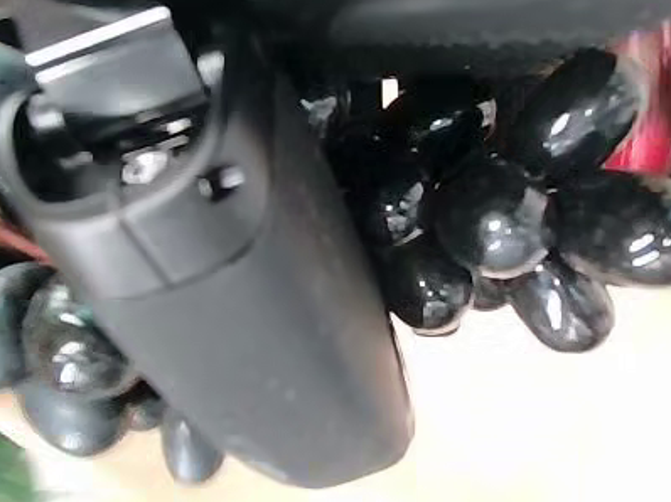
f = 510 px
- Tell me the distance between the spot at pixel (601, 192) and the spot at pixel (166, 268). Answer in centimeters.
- roughly 7.0 cm
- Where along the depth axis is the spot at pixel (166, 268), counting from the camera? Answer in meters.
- roughly 0.057 m
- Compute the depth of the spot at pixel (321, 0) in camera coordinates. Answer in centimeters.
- roughly 5.6 cm
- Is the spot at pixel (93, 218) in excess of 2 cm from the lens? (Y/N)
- Y
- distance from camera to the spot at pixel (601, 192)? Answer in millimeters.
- roughly 84 mm
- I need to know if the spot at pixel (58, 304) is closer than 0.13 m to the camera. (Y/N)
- Y
